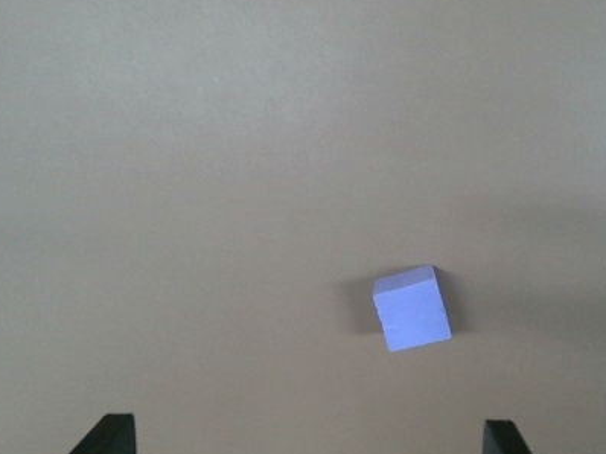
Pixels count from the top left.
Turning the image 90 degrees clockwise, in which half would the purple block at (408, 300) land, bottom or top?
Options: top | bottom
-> bottom
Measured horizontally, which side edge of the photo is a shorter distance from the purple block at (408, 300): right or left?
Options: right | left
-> right
